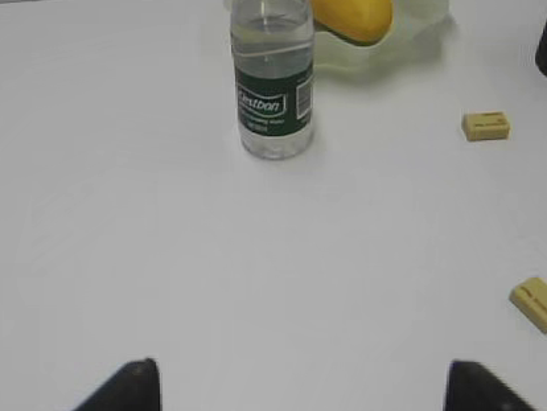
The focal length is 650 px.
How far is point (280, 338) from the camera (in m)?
0.402
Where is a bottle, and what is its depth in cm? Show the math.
Pixel: (272, 28)
Edge pixels: (233, 49), (312, 49)
Size in the image = 312 - 233 = 79 px
Actual size ≈ 5.6 cm
Distance = focal length · actual size / size in the image = 650 · 5.6 / 79 = 46.1 cm
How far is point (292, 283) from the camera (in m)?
0.431
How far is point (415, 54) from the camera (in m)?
0.604
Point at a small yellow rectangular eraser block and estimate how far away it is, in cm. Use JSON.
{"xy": [533, 296], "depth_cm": 40.9}
